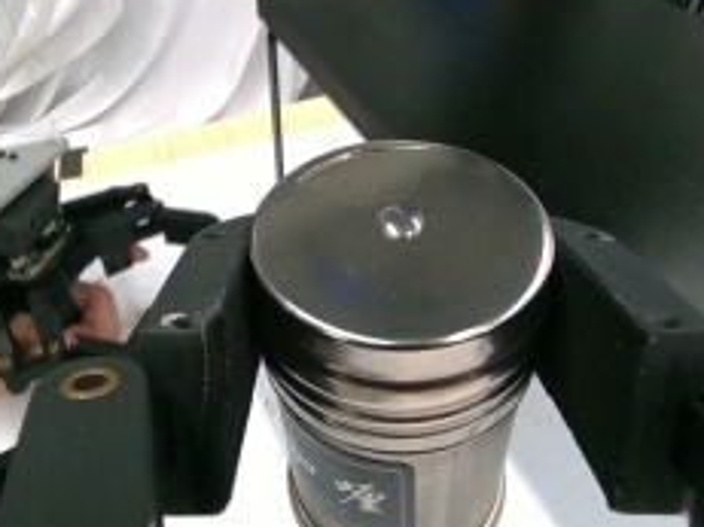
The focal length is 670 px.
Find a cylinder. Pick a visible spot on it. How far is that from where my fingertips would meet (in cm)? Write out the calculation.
Where the fingertips would meet: pixel (387, 268), depth ≈ 11.2 cm
Cylinder: pixel (403, 242), depth ≈ 8.5 cm
Forward = object depth − fingertip depth = 8.5 − 11.2 = -2.7 cm
Right of the fingertips ≈ 0.0 cm
Down from the fingertips ≈ -0.5 cm
Total distance = √(forward² + right² + down²) = √((-2.7)² + 0.0² + (-0.5)²) = 2.7 cm
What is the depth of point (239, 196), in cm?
57.9
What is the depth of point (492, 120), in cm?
26.6
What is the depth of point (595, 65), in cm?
30.3
